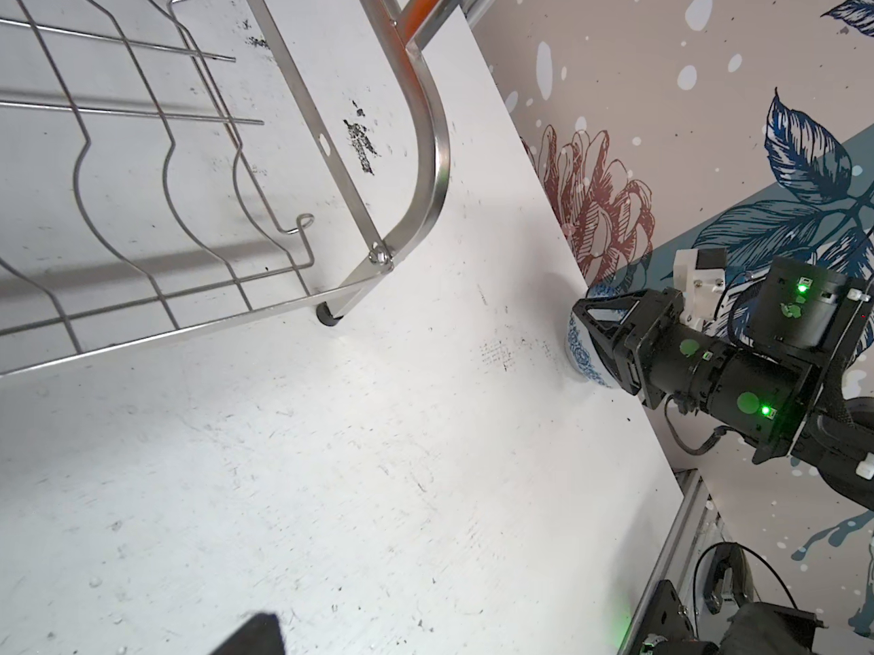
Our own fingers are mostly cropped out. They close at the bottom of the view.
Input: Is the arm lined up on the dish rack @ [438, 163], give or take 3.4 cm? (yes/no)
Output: No.
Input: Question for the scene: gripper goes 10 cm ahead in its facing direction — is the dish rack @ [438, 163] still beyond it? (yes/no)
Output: Yes.
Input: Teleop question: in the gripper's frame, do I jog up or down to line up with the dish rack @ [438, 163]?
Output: Up.
